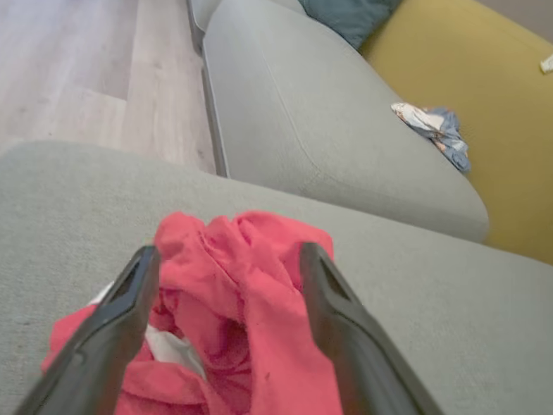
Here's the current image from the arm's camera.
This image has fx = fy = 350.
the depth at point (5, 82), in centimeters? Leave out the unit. 85.5
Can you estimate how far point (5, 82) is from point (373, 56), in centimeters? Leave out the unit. 123.2
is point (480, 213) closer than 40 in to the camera Yep.
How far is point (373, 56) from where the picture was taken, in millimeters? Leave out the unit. 1360
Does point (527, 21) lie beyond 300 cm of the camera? Nope.
